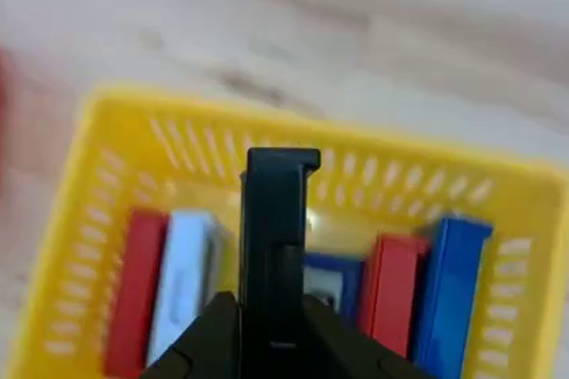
Q1. Panning which way, left or right, would bring the red charger at 147,225 through the centre of the view before it exits?
A1. left

Q2. If the camera turned away from the yellow basket at 162,143 by mistake, from which edge of the view would the yellow basket at 162,143 leave, left or right?
A2. left

